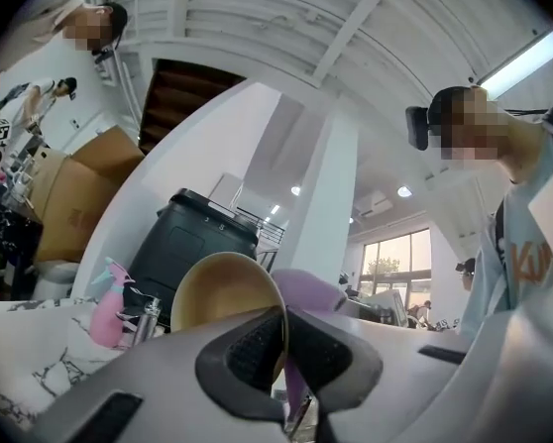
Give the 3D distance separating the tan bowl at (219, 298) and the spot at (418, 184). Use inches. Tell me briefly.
Estimated: 88.0 inches.
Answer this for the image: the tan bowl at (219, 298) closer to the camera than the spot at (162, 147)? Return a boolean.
True
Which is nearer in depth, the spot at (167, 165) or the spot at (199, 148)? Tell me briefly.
I'd say the spot at (167, 165).
